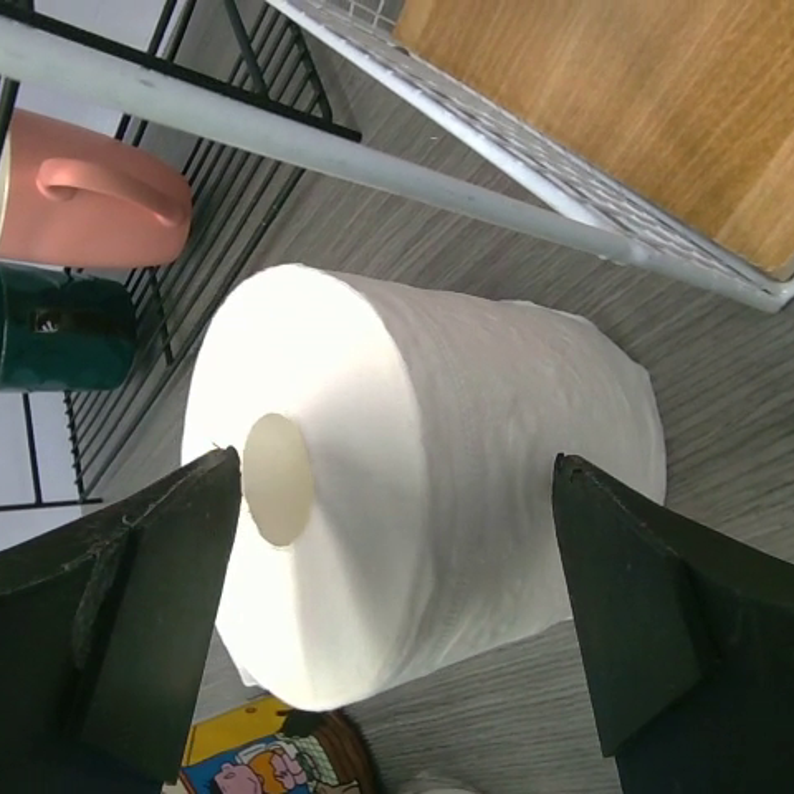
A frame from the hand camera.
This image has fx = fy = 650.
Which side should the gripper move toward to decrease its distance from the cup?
left
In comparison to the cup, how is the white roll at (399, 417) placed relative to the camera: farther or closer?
closer
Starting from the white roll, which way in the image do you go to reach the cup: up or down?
up
